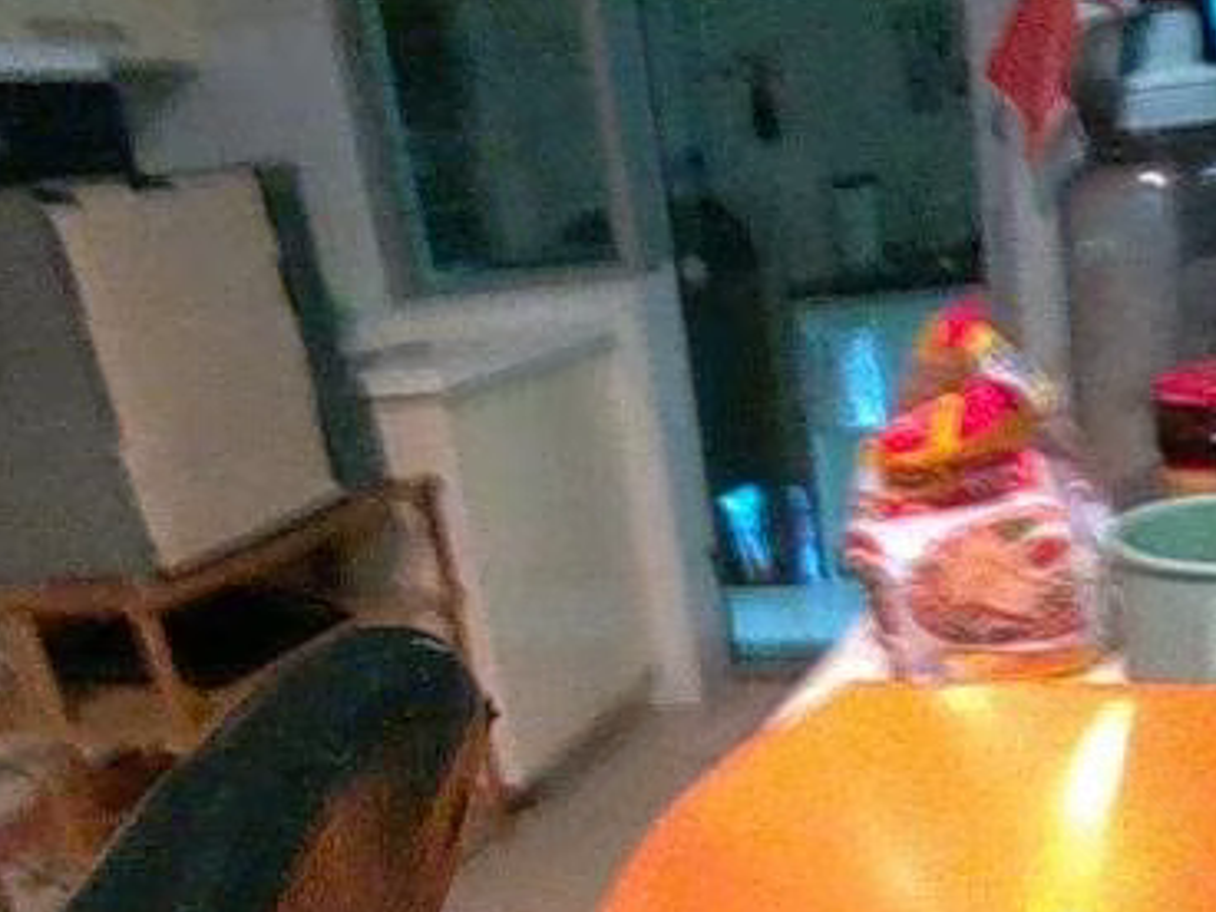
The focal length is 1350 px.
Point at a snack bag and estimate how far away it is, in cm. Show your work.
Pixel: (973, 546)
Endpoints: (857, 493), (1092, 493)
Size in pixels = 1092 - 857 = 235 px
Actual size ≈ 9.0 cm
Depth = focal length · actual size / size in pixels = 1350 · 9.0 / 235 = 51.7 cm
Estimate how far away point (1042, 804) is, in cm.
34.2
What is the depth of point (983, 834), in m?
0.341
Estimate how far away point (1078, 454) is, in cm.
52.2
